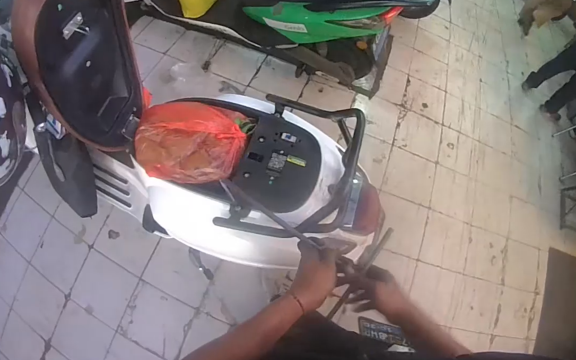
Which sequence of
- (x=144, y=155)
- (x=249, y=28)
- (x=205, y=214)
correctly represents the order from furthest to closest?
(x=249, y=28) → (x=205, y=214) → (x=144, y=155)

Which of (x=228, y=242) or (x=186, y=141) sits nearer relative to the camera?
(x=186, y=141)

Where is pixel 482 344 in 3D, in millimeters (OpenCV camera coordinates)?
(1036, 968, 1415)

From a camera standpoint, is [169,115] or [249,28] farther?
[249,28]

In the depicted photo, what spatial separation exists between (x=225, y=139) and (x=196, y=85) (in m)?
0.936

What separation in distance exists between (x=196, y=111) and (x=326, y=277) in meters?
0.586

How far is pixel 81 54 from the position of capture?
63.3cm

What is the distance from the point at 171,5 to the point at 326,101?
3.463 ft

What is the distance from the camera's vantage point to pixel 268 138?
84.2 cm

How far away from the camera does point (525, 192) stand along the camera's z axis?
1.805 metres

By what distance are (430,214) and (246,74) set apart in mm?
1331

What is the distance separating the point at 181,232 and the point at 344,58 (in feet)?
3.962

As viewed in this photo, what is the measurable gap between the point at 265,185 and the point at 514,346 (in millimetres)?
1771

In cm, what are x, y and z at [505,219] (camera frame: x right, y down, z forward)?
(133.5, 29.8, 170.4)

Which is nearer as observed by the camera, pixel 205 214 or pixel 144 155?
pixel 144 155

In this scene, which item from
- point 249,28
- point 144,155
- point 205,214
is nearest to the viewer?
point 144,155

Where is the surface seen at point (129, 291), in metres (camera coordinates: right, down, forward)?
(-0.732, 0.536, 1.330)

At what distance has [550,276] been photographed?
4.863 ft

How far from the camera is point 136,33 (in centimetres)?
193.4

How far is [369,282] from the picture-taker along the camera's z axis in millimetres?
486

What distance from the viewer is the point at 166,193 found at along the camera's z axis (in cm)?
88.9

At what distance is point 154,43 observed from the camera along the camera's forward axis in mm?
1941

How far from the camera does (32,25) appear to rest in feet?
1.310
